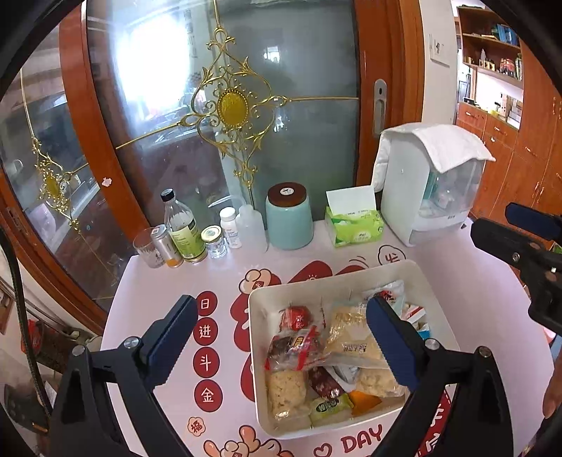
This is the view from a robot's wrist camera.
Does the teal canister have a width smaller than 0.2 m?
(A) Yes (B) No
(A)

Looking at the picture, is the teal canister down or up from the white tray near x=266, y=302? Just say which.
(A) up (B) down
(A)

